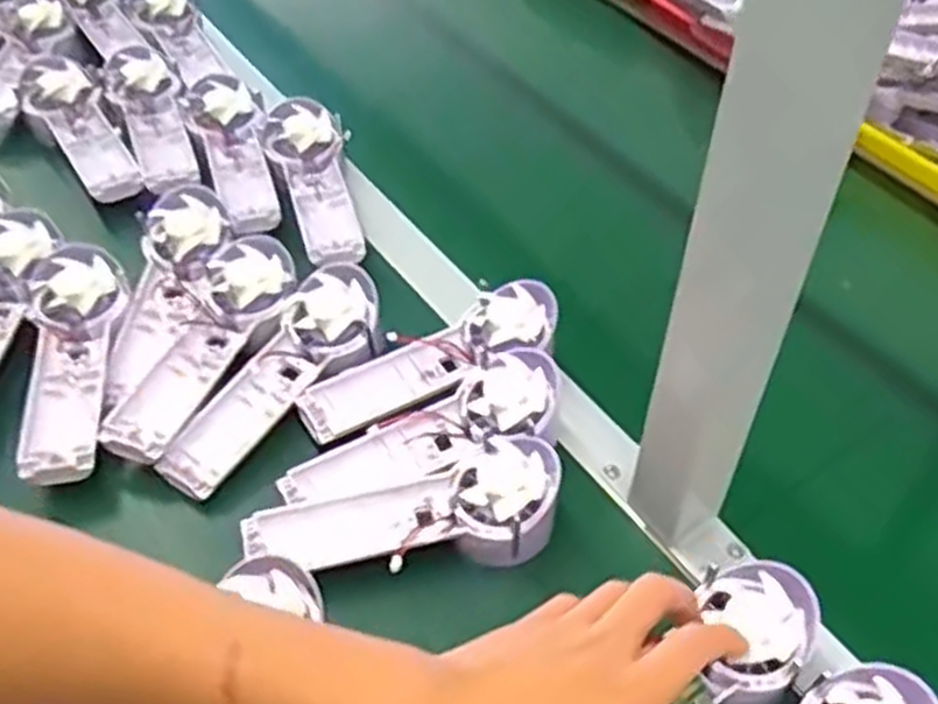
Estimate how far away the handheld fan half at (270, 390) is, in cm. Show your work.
Edge pixels: (369, 275), (188, 497)
Physical size ≈ 18.3 cm
Size in pixels = √((369 − 188)² + (497 − 275)²) = 286 px
Focal length ≈ 920 px
Depth = focal length × physical size / size in pixels = 920 × 18.3 / 286 = 58.9 cm
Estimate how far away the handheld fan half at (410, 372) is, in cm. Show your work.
Edge pixels: (299, 415), (556, 302)
Physical size ≈ 18.2 cm
Size in pixels = √((556 − 299)² + (415 − 302)²) = 281 px
Depth = focal length × physical size / size in pixels = 920 × 18.2 / 281 = 59.6 cm
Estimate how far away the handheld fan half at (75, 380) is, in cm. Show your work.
Edge pixels: (82, 243), (62, 485)
Physical size ≈ 15.2 cm
Size in pixels = √((82 − 62)² + (485 − 243)²) = 243 px
Depth = focal length × physical size / size in pixels = 920 × 15.2 / 243 = 57.5 cm
